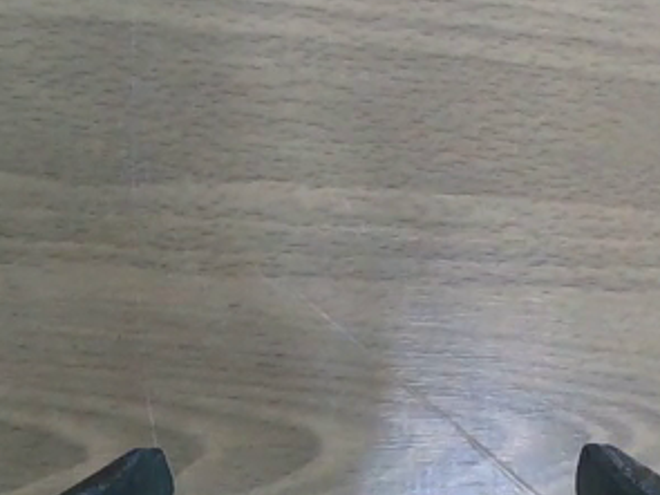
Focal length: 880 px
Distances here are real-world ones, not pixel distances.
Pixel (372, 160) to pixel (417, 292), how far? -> 3.1 cm
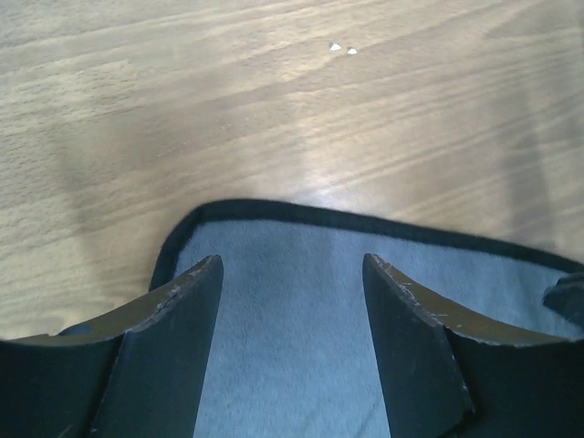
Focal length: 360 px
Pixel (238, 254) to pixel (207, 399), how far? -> 7.6 cm
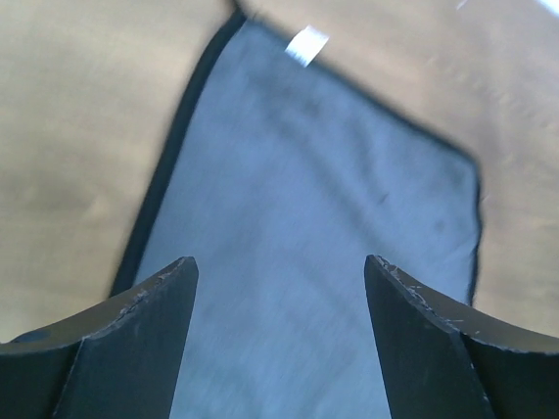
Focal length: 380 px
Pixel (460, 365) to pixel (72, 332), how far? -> 7.6 cm
